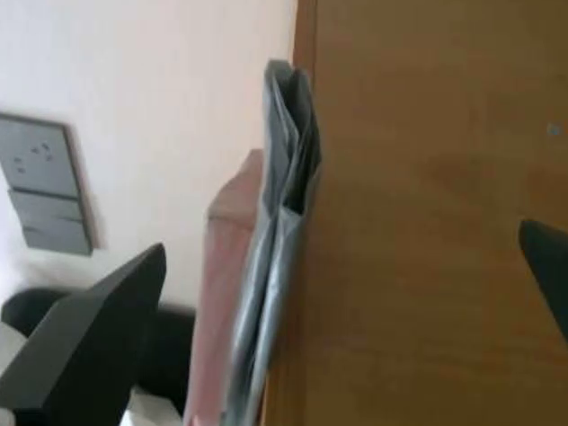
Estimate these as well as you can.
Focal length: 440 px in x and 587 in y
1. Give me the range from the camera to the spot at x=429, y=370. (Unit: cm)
Roughly 17.1 cm.
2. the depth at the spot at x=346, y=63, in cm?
About 26.9 cm from the camera.
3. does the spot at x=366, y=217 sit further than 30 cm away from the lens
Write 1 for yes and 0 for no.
0
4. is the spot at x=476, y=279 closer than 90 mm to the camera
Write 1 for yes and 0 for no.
0
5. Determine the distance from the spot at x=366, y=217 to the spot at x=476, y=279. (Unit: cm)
Around 5.5 cm.
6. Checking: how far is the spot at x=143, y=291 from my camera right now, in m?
That's 0.114 m.
